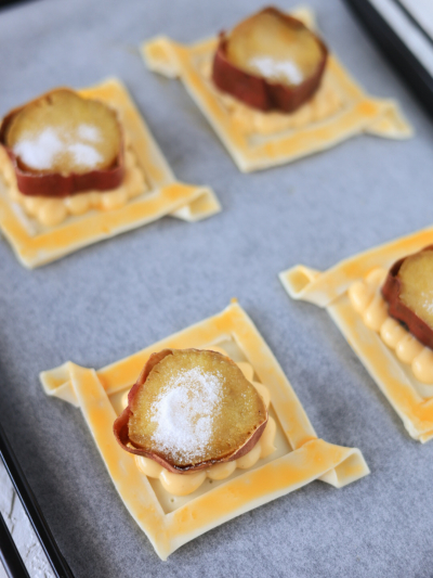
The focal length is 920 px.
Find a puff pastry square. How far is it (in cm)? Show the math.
Position in the image: (241, 484)
Edge pixels: (47, 393), (368, 471)
Span in the image = sqrt((368 - 47)^2 + (471 - 393)^2) = 330 px
True span ≈ 12.3 cm
Depth = focal length * true span / span in the image = 920 * 12.3 / 330 = 34.3 cm
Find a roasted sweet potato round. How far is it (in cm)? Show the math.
Position in the image: (191, 411)
Edge pixels: (116, 420), (264, 406)
Span in the image = sqrt((264 - 116)^2 + (420 - 406)^2) = 149 px
True span ≈ 5.3 cm
Depth = focal length * true span / span in the image = 920 * 5.3 / 149 = 32.7 cm
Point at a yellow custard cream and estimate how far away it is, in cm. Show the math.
Position in the image: (218, 469)
Edge pixels: (161, 484), (273, 419)
Span in the image = sqrt((273 - 161)^2 + (484 - 419)^2) = 129 px
True span ≈ 4.7 cm
Depth = focal length * true span / span in the image = 920 * 4.7 / 129 = 33.5 cm
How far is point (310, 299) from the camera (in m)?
0.38
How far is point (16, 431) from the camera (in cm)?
35.1
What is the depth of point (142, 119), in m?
0.42
